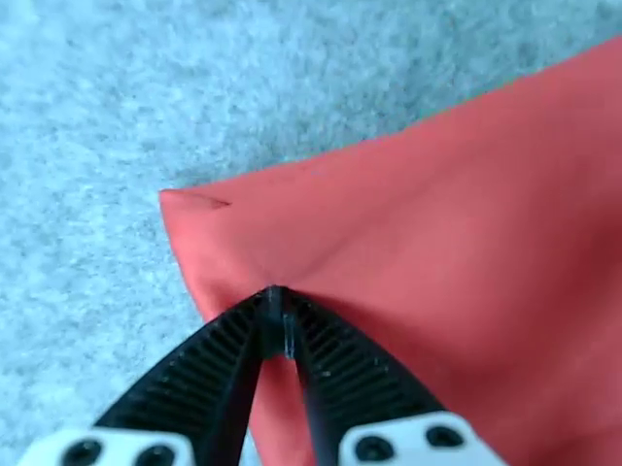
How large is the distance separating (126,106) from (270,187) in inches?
1.74

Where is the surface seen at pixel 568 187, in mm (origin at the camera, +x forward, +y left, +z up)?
(129, -79, 12)

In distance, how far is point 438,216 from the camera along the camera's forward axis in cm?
13.2

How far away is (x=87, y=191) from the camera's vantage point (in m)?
0.123

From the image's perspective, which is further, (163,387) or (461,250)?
(461,250)

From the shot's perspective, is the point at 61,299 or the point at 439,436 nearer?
the point at 439,436

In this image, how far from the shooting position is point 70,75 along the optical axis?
0.116 meters

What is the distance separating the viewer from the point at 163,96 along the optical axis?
0.117 m

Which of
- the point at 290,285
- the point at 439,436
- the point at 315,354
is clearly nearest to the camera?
the point at 439,436

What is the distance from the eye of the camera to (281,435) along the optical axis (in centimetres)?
13.2

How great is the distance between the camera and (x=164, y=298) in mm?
131

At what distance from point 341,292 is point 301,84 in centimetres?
6.1

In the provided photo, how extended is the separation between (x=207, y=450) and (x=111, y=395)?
0.074 meters

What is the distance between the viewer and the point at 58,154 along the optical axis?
4.74 inches

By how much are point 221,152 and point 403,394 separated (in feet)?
0.252

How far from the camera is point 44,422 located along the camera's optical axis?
13.8 centimetres

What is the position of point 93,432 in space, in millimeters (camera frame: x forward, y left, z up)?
(75, 34, -34)

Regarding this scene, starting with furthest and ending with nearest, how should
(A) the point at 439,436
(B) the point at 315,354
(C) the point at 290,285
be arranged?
(C) the point at 290,285 > (B) the point at 315,354 > (A) the point at 439,436

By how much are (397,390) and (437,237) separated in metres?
0.057

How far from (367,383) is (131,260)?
0.076 meters

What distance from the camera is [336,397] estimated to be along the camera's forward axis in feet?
0.289

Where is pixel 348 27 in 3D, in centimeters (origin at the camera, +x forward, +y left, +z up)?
(11.7, -1.3, 5.3)
